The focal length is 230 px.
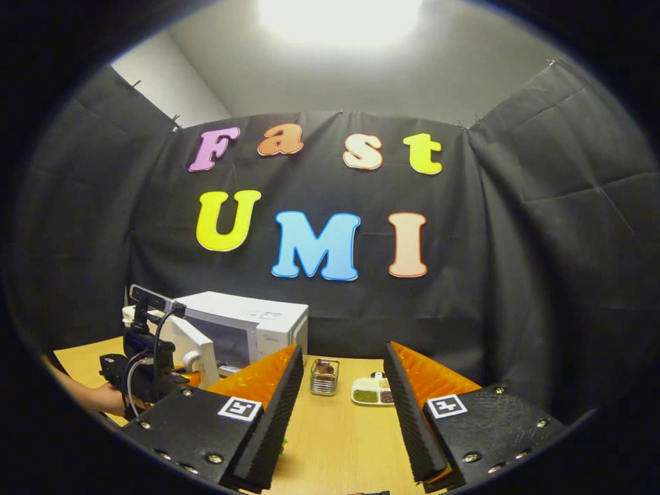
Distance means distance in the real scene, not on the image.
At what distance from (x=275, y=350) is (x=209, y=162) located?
1063 millimetres

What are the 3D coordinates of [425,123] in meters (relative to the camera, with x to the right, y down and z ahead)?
(0.519, -0.795, 0.977)

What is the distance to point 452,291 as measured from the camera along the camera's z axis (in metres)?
0.794

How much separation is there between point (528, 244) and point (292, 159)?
3.524ft

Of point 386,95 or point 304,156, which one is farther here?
point 386,95

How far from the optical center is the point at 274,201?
921 mm

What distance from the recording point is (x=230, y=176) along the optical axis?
952 mm

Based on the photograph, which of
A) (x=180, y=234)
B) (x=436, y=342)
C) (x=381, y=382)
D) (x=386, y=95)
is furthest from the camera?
(x=386, y=95)

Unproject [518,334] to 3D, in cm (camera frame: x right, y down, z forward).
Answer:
(66.4, 34.8, 52.0)

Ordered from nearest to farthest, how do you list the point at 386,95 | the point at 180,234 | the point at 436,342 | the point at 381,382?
1. the point at 381,382
2. the point at 436,342
3. the point at 180,234
4. the point at 386,95

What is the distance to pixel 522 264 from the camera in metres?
0.582

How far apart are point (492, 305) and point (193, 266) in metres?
1.299

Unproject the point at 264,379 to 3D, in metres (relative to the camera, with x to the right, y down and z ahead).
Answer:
(-0.037, 0.081, 0.098)

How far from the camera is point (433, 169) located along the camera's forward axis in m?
0.915

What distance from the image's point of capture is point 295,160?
95.4 centimetres

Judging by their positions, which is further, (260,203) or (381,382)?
(260,203)

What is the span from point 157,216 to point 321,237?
922mm

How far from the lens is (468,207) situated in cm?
84.2

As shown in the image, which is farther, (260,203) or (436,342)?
(260,203)

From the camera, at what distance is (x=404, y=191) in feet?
2.971

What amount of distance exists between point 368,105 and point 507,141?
1.807m

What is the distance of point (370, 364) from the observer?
682 mm

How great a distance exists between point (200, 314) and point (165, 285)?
601 millimetres
